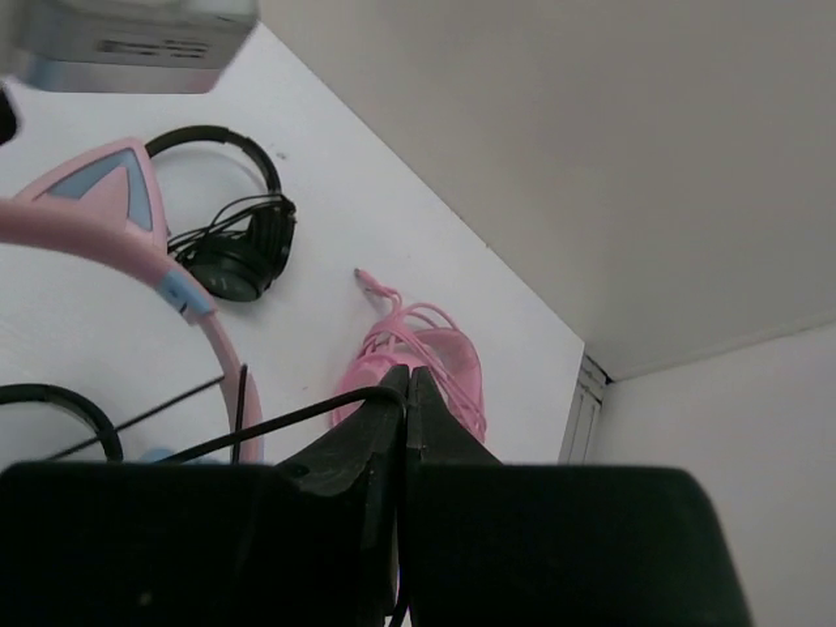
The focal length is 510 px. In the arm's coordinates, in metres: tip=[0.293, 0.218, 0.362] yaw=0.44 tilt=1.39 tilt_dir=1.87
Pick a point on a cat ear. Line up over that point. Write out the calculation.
Cat ear: at (109, 183)
Where the gripper would land: (169, 495)
Offset right in the image ≈ -0.092 m
Offset up in the image ≈ 0.087 m
Image right, in the arm's axes = (cos(yaw), sin(yaw)) = (cos(0.44), sin(0.44)) = (0.905, 0.426)
Image up, in the arm's axes = (-sin(yaw), cos(yaw)) = (-0.426, 0.905)
Move = offset right · image right + offset up · image up = -0.092 · (0.905, 0.426) + 0.087 · (-0.426, 0.905) = (-0.120, 0.040) m
Goal = tip + move = (0.293, 0.218) + (-0.120, 0.040) = (0.173, 0.258) m
Length of the move = √((-0.120)² + 0.040²) = 0.126 m
Lined up to begin with (within 0.02 m)? 0.126 ≥ 0.02, so no
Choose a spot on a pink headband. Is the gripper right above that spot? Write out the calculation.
Pink headband: at (76, 212)
Where the gripper would land: (169, 495)
Offset right in the image ≈ -0.097 m
Offset up in the image ≈ 0.070 m
Image right, in the arm's axes = (cos(yaw), sin(yaw)) = (cos(0.44), sin(0.44)) = (0.905, 0.426)
Image up, in the arm's axes = (-sin(yaw), cos(yaw)) = (-0.426, 0.905)
Move = offset right · image right + offset up · image up = -0.097 · (0.905, 0.426) + 0.070 · (-0.426, 0.905) = (-0.118, 0.022) m
Goal = tip + move = (0.293, 0.218) + (-0.118, 0.022) = (0.175, 0.240) m
Length of the move = √((-0.118)² + 0.022²) = 0.120 m
Lined up (within 0.02 m)? 0.120 ≥ 0.02, so no
